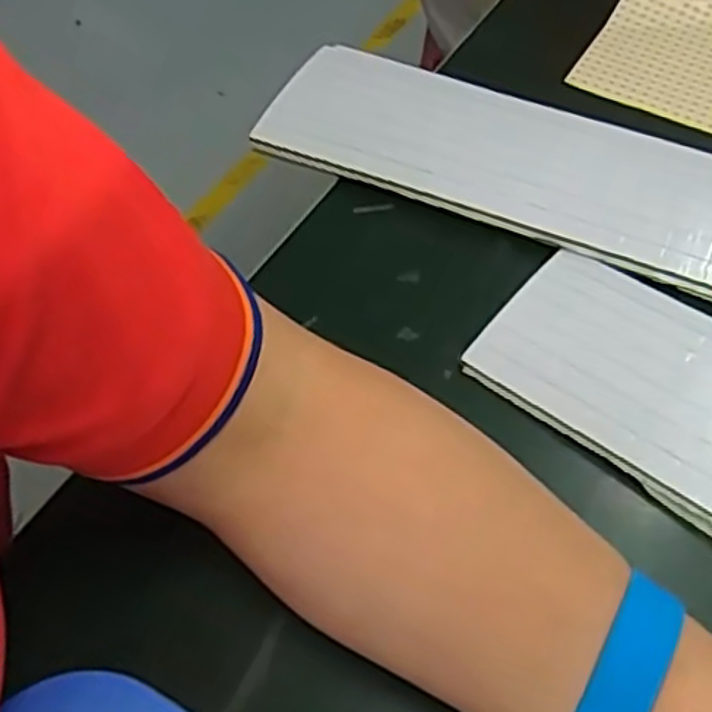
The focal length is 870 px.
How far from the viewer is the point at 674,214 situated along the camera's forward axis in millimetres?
410

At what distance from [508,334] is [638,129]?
0.516 ft

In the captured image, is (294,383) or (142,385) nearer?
(142,385)

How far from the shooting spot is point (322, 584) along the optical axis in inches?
11.45

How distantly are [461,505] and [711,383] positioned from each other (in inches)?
5.68

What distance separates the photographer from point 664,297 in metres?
0.394

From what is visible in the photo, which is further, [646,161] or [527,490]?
[646,161]

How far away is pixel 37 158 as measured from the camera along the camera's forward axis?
20.5 centimetres

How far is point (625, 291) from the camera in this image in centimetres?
39.7

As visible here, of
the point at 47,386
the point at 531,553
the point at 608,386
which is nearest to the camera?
the point at 47,386

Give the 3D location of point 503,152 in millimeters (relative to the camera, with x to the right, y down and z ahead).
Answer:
(77, -106, 441)

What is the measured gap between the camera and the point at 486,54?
517mm

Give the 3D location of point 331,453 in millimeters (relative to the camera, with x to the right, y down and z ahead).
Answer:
(-8, 32, 291)

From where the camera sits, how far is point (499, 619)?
27.3 centimetres

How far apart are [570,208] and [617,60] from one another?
0.149 metres

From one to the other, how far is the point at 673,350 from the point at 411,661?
180 mm

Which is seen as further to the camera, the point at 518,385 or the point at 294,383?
the point at 518,385

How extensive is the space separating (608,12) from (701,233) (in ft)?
0.676

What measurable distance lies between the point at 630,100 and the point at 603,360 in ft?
0.621

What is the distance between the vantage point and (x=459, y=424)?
0.306 meters

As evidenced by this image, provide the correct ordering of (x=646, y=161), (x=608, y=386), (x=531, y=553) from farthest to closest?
(x=646, y=161), (x=608, y=386), (x=531, y=553)

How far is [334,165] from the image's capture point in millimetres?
449

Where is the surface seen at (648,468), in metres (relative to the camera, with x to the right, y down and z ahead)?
(0.117, 0.045, 0.343)
